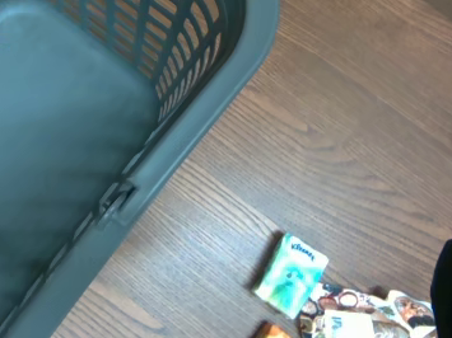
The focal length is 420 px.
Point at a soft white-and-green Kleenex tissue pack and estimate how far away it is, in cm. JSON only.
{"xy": [298, 263], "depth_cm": 44.8}
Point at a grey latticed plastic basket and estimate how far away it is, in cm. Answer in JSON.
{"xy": [22, 32], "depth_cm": 46.7}
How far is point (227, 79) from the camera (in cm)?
20.7
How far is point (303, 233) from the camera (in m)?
0.479
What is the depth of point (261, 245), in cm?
47.1
